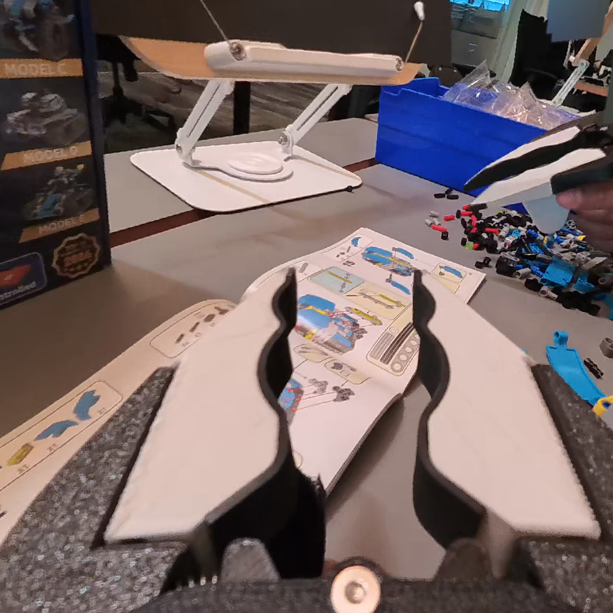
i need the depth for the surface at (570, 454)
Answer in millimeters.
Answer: 67 millimeters or so.
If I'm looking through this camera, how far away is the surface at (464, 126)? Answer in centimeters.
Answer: 51.5 centimeters or so.
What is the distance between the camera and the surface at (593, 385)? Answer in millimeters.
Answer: The camera is 264 millimeters from the surface at (593, 385).
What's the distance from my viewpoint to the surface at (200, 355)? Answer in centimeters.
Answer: Roughly 9.9 centimeters from the viewpoint.
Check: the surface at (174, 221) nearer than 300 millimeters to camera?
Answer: nope
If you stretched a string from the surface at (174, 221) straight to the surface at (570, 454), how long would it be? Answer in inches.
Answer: I get 14.7 inches.
